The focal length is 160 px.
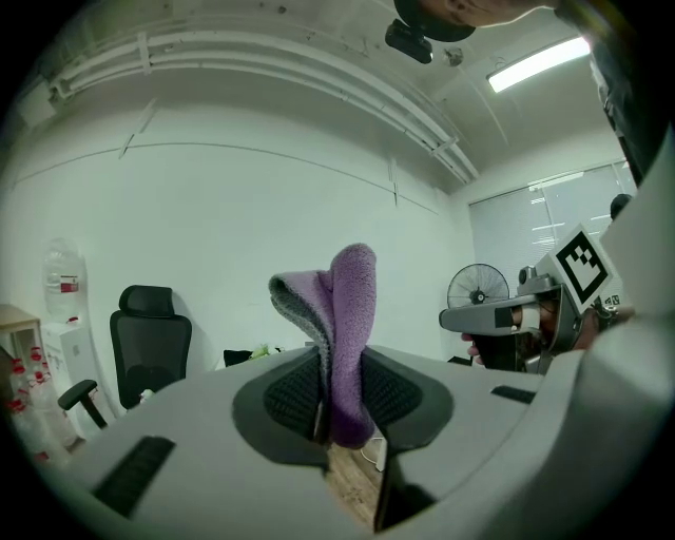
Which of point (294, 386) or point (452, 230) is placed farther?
point (452, 230)

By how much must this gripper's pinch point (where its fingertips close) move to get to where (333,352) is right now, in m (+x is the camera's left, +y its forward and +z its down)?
(0.011, -0.013, 0.001)

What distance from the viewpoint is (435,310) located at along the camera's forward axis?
1.732 metres

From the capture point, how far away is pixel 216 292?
31.47 inches

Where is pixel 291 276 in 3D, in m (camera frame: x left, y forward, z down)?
(0.032, 0.108, 0.005)

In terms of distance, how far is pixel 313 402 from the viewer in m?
0.090

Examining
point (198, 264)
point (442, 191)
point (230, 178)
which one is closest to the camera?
point (198, 264)

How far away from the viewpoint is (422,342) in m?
1.594

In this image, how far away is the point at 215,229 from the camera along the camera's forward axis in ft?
2.667

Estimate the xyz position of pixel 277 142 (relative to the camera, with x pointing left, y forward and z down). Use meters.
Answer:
(0.470, 1.008, -0.999)

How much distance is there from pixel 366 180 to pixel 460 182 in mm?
1838

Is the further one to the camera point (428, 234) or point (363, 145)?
point (428, 234)

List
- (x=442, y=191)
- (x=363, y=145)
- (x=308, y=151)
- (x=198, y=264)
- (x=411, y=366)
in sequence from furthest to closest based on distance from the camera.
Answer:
(x=442, y=191) > (x=363, y=145) > (x=308, y=151) > (x=198, y=264) > (x=411, y=366)

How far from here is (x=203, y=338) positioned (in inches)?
28.97

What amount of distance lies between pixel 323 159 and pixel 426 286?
5.438ft

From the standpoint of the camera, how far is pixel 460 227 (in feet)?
6.609

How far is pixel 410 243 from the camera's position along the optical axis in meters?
1.582

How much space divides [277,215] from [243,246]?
302 millimetres

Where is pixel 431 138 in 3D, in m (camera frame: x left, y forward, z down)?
(-1.024, 1.291, -1.437)

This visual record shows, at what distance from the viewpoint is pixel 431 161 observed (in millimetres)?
2083

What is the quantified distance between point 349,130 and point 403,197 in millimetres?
932

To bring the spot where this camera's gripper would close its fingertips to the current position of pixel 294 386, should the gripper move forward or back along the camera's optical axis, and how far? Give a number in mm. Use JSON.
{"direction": "back", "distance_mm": 35}

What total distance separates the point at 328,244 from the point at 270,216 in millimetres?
444

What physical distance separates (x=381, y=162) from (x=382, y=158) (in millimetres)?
76

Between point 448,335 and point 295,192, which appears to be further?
point 448,335

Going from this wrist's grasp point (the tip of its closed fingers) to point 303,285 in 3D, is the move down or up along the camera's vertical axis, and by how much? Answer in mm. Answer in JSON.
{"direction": "up", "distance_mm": 43}

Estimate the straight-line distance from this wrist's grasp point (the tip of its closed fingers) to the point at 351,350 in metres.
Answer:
0.015
